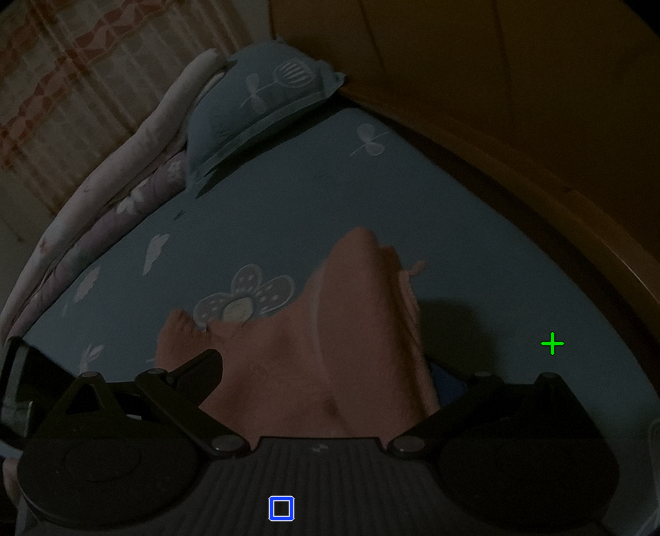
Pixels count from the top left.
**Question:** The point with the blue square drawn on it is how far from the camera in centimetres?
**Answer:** 3.8 centimetres.

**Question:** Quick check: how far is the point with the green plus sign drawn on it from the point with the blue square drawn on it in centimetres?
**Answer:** 22.8 centimetres.

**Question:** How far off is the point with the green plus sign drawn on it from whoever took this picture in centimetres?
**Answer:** 17.8 centimetres.

